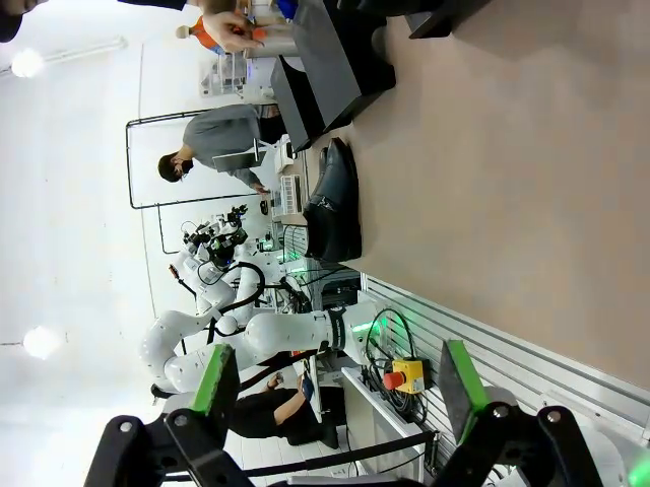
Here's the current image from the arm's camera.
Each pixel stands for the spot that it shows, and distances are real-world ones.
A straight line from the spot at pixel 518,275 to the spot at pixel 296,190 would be 1.93 metres long.
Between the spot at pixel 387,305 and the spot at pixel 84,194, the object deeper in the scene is the spot at pixel 84,194.
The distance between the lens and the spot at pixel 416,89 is 0.47 metres.
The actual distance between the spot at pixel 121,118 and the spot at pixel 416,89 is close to 5.50 metres.
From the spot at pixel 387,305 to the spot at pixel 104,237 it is 4.86 metres.
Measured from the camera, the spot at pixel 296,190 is 2.19 metres away.
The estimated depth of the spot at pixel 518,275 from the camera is 0.33 metres.
